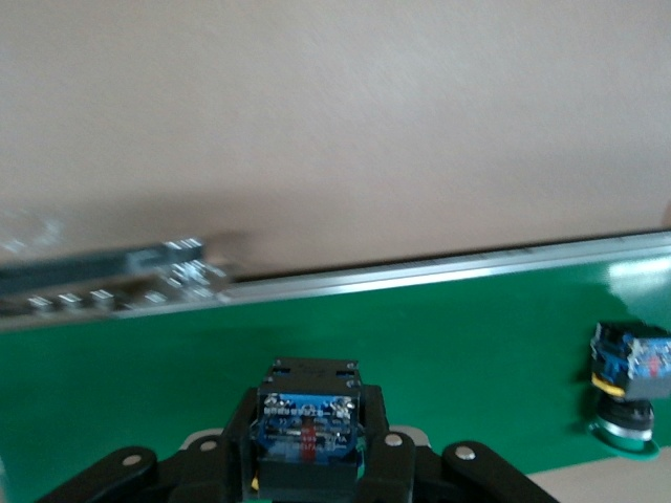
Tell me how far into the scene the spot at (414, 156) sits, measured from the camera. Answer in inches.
10.8 inches
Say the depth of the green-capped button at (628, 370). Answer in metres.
0.242 metres
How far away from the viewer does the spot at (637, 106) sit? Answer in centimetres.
29.3 centimetres
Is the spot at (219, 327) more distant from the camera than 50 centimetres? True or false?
false
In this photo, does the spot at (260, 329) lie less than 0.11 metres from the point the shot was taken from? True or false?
false
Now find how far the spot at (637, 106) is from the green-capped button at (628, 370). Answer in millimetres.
190 millimetres
